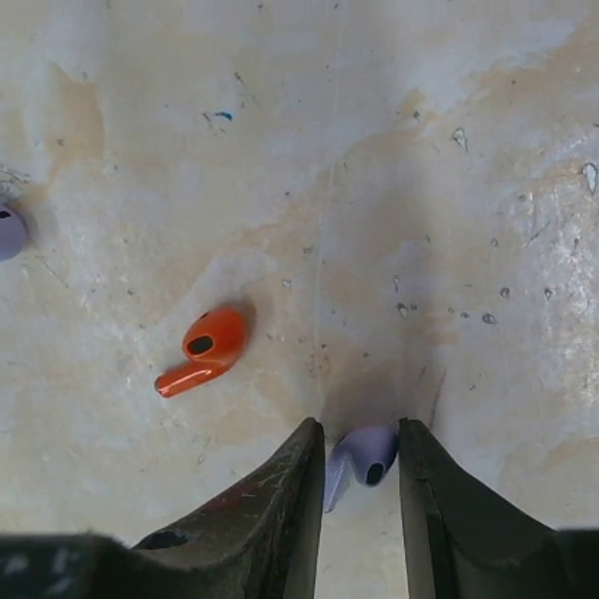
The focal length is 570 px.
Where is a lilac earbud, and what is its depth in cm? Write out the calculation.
Pixel: (366, 456)
Edges: (341, 438), (370, 487)
Size in pixels = sqrt((370 - 341)^2 + (487 - 438)^2) = 57 px
Actual size: about 1.5 cm
Distance from the camera = focal length * actual size / size in pixels = 570 * 1.5 / 57 = 15.0 cm
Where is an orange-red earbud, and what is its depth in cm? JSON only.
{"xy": [201, 352], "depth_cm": 13.1}
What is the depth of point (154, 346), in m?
0.148
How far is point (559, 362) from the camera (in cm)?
14.1
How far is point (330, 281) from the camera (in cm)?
13.9
